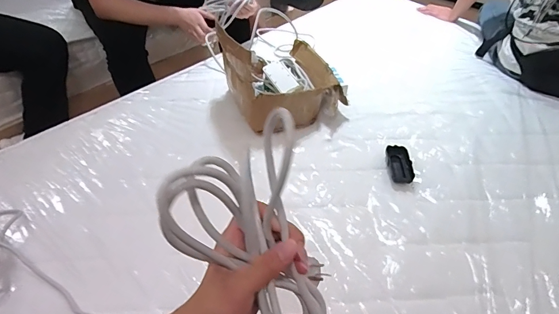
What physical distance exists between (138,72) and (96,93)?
261 mm

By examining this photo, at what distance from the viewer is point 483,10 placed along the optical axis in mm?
1474

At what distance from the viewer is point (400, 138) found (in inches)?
37.15

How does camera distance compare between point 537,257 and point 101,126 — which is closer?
point 537,257

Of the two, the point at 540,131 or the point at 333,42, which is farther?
the point at 333,42

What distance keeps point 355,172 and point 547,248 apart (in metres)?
0.407

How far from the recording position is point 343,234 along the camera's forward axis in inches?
28.78

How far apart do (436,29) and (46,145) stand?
1.399m

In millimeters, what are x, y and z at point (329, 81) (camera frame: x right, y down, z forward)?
(133, -200, 952)

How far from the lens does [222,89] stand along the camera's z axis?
3.690 feet

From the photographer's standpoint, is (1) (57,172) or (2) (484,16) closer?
(1) (57,172)

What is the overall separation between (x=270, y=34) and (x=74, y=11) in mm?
944

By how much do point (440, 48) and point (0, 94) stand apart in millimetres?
1642

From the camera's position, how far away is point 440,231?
734 mm

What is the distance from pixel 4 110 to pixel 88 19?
466 millimetres

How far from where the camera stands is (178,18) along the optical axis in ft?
4.100

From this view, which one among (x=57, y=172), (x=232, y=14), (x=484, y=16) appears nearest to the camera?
(x=57, y=172)

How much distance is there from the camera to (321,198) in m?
0.819

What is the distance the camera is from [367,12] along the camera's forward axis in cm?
152.9

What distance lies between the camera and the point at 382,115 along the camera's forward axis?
3.314 ft

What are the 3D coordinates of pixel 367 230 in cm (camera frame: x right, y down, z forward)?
(18.0, 15.1, 73.6)

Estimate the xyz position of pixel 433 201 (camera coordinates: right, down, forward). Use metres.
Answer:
(0.341, 0.098, 0.795)

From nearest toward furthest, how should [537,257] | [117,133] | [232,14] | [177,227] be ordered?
[177,227]
[537,257]
[117,133]
[232,14]
